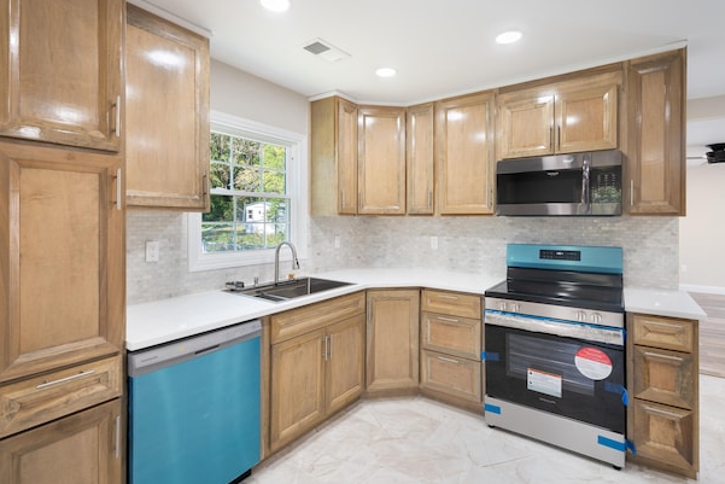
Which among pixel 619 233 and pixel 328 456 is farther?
pixel 619 233

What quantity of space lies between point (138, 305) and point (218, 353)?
0.65m

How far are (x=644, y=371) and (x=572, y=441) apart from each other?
61cm

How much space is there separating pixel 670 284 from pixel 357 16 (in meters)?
2.72

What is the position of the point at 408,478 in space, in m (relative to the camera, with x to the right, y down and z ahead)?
(0.26, 1.32, 2.02)

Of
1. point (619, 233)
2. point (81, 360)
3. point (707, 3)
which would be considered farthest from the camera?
point (619, 233)

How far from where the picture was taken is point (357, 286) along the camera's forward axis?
108 inches

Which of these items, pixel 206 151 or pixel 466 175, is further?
pixel 466 175

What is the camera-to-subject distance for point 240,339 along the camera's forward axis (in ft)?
6.24

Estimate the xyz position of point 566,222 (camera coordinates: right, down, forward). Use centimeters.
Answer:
(162, -15, 285)

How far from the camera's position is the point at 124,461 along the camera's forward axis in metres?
1.49

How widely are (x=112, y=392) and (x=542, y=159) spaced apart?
9.19 feet

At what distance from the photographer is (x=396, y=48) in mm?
2348

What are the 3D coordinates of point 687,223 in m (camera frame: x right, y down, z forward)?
(6.36, -0.35, 6.98)

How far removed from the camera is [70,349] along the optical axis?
4.37 ft

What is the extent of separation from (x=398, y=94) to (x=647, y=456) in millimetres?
3054

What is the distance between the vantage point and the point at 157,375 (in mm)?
1553

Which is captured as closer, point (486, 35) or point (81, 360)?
point (81, 360)

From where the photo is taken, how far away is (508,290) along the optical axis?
255cm

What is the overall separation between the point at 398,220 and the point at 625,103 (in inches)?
80.8

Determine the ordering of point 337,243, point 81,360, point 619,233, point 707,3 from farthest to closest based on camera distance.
point 337,243 → point 619,233 → point 707,3 → point 81,360

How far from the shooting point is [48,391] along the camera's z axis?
1278mm

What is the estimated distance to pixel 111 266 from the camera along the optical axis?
143 cm
